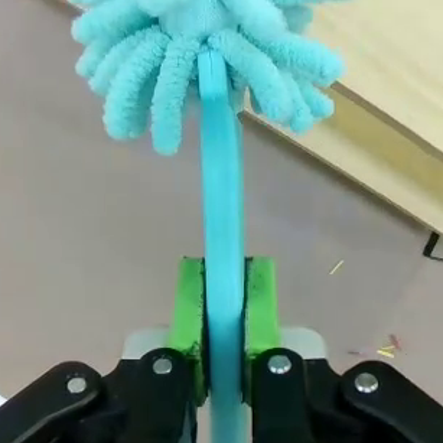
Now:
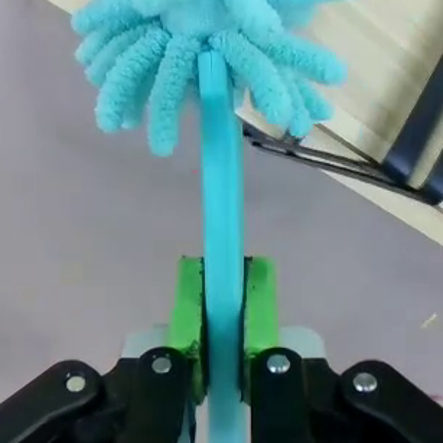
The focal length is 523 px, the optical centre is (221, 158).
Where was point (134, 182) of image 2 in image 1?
[55, 126]
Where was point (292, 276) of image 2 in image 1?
[196, 216]
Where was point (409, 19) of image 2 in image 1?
out of view
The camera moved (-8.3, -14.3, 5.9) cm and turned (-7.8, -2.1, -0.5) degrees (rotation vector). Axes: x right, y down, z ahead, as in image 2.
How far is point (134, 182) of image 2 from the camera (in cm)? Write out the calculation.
Match in image 1: (55, 126)
Lens distortion: too large to triangulate
Estimated depth: about 52.5 cm
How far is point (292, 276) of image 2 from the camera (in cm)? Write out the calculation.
Match in image 1: (196, 216)
Lens distortion: small
With the camera's turn undone = (196, 216) rotated by (7.8, 2.1, 0.5) degrees = (215, 144)
Disparity in y = 144 - 276 = -132 px
Pixels from centre = 144 - 158 = -14 px
Depth = (focal length * move down - pixels from centre * move ahead) / disparity = (523 * (-14.3) - (-14) * 5.9) / (-132) = (-7478.9 - (-82.6)) / (-132) = -7396.3 / (-132) = 56.0 cm
